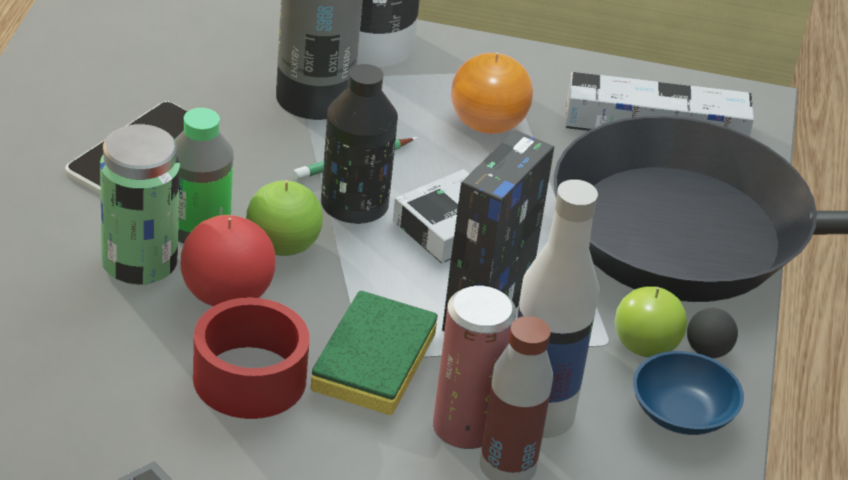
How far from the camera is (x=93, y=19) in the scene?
6.830ft

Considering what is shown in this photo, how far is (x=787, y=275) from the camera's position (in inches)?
120.39

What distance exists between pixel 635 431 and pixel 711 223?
0.952 ft

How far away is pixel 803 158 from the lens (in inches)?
129.42

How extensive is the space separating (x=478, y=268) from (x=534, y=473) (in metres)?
0.178

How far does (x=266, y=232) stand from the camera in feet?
5.871

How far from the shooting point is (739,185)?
6.410 feet

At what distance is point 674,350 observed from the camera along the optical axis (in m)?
1.777

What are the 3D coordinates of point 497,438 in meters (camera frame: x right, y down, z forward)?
(0.057, 0.154, 1.609)

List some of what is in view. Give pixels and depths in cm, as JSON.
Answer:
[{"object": "box", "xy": [500, 218], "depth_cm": 166.7}]

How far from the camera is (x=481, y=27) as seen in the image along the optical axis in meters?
2.373

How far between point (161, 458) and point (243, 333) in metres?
0.145

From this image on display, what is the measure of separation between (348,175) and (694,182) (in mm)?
345

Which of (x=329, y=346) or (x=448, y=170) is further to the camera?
(x=448, y=170)

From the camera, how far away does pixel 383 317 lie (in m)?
1.737

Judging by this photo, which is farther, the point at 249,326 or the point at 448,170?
the point at 448,170

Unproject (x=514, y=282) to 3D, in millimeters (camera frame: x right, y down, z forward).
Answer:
(77, 36, 1764)

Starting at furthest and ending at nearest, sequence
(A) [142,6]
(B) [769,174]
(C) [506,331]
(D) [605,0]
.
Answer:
(D) [605,0] > (A) [142,6] > (B) [769,174] > (C) [506,331]
